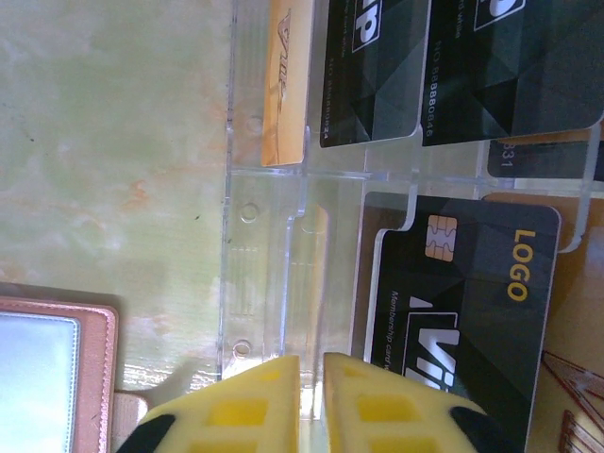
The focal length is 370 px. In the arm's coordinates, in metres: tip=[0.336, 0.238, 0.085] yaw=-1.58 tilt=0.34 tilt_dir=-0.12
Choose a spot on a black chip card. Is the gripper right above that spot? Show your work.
Black chip card: pixel (462, 302)
Where the gripper would land: (303, 292)
Gap right in the picture ≈ 0.037 m
Gap up in the picture ≈ 0.018 m, after correcting for the viewing angle (in raw pixels, the point is below the landing spot)
Picture right, in the arm's axes = (cos(yaw), sin(yaw)) = (cos(-1.58), sin(-1.58)) = (-0.009, -1.000)
Picture up, in the arm's axes = (-sin(yaw), cos(yaw)) = (1.000, -0.009)
Move = gap right · picture right + gap up · picture up = 0.037 · (-0.009, -1.000) + 0.018 · (1.000, -0.009) = (0.018, -0.037) m
Target = tip + move = (0.336, 0.238) + (0.018, -0.037) = (0.354, 0.201) m
Distance to move = √(0.018² + (-0.037)²) = 0.041 m
Lined up (within 0.02 m)? 0.041 ≥ 0.02, so no
